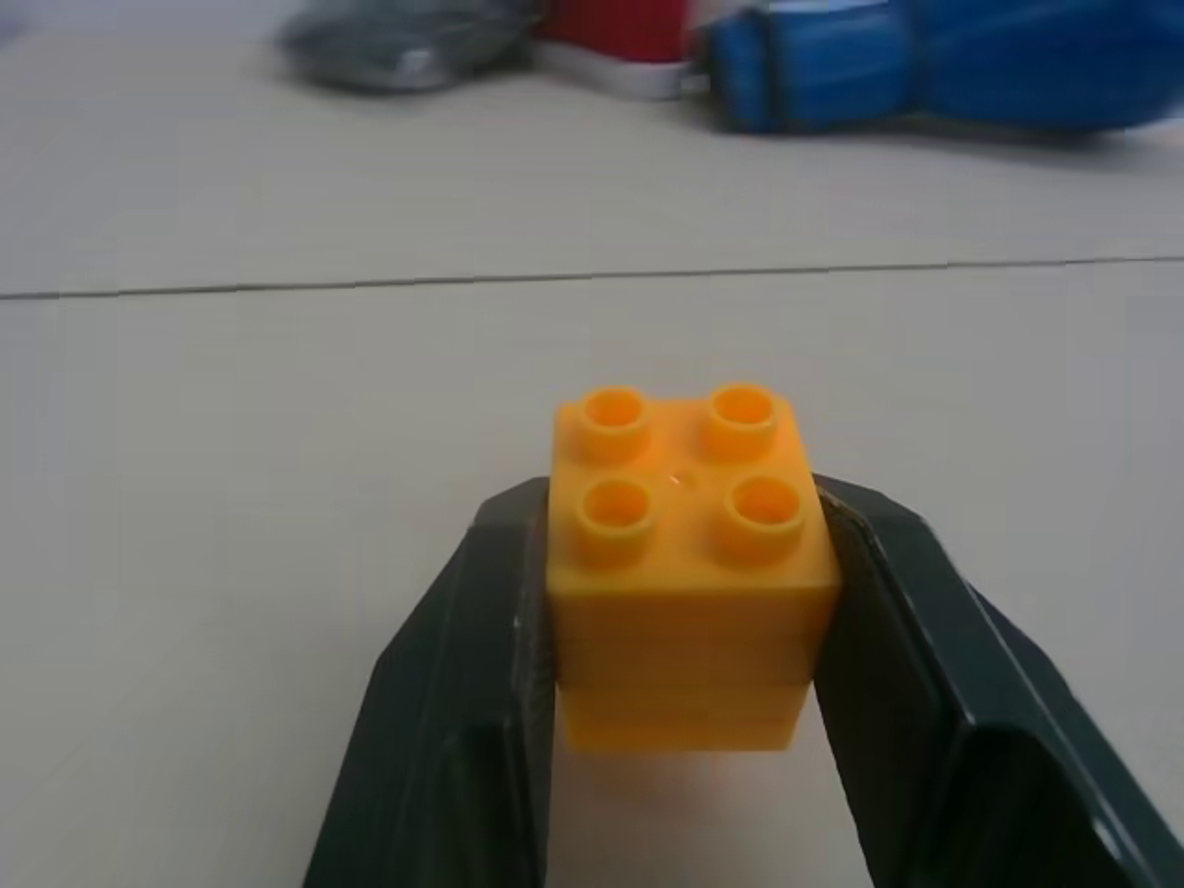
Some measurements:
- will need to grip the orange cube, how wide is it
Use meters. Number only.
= 0.030
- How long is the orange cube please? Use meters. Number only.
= 0.044
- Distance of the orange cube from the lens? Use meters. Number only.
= 0.077
